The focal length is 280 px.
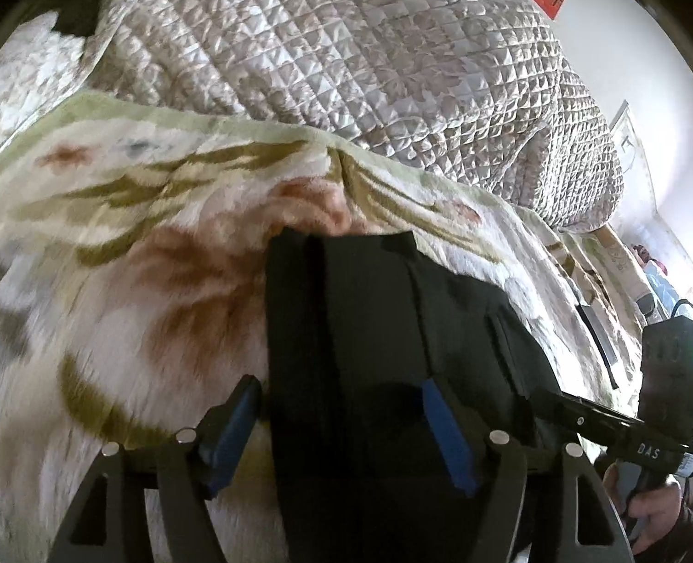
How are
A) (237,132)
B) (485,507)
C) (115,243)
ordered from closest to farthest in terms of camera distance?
(485,507), (115,243), (237,132)

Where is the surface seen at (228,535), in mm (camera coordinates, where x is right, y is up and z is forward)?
(-43, -91, 64)

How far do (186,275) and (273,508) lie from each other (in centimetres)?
12.5

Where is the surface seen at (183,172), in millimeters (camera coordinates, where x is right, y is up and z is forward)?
(-134, 94, 194)

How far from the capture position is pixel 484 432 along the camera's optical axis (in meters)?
0.071

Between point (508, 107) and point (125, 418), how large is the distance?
61.6 centimetres

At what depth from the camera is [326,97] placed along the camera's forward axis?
0.353 meters

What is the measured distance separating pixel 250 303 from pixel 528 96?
575mm

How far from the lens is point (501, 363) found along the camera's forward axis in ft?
0.489

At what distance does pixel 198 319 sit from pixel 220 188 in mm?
121

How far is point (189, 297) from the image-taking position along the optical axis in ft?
0.428

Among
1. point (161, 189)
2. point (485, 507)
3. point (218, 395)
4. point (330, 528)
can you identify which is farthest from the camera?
point (161, 189)

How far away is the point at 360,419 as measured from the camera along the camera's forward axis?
0.349 feet

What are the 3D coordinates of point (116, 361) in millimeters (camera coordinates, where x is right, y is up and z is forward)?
(-103, -33, 91)

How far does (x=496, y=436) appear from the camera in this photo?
0.067m

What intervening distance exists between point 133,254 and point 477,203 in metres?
0.470

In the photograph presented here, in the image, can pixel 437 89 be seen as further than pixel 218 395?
Yes

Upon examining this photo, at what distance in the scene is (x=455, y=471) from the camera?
0.067 metres

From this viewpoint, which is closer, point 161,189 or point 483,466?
point 483,466

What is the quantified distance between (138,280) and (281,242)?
0.085m

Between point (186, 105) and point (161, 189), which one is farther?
point (186, 105)

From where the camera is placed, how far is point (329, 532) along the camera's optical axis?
0.239ft

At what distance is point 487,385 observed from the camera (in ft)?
0.443
